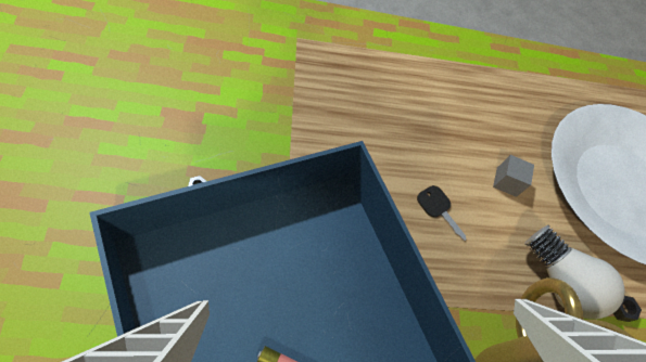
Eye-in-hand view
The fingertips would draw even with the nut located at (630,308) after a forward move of 217 mm.
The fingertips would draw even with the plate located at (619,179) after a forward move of 307 mm.
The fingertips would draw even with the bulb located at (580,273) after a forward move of 190 mm.
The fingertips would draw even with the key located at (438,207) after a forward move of 250 mm.
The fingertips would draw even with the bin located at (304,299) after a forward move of 176 mm.
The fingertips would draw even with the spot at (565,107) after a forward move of 364 mm.
